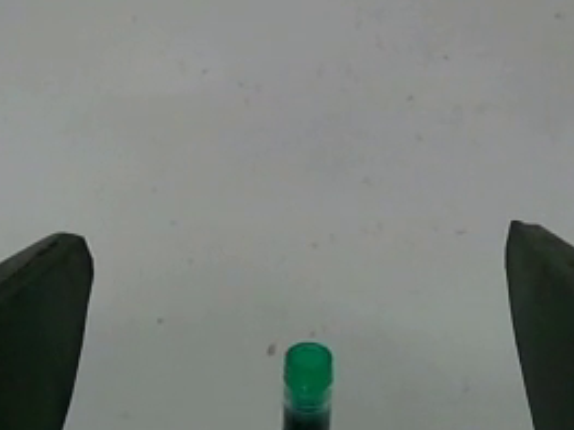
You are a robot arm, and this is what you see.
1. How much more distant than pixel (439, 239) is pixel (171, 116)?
Roughly 8.8 centimetres.
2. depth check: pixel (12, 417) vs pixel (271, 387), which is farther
Pixel (271, 387).
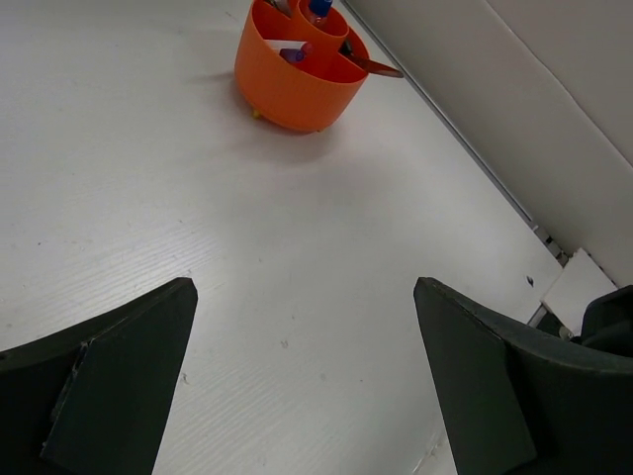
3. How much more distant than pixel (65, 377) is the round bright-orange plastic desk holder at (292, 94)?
Roughly 33.9 centimetres.
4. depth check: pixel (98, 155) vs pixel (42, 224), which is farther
Pixel (98, 155).
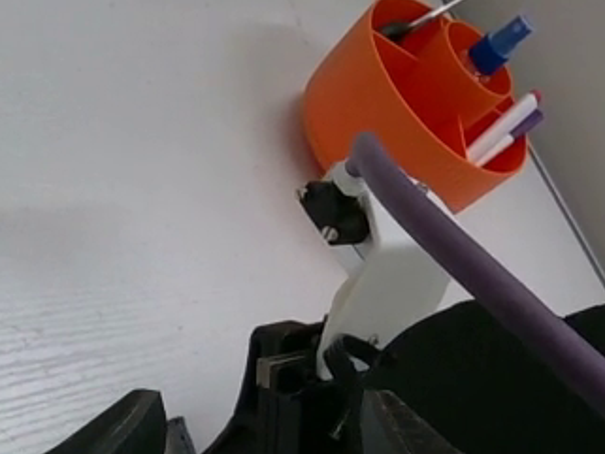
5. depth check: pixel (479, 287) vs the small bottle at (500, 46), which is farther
The small bottle at (500, 46).
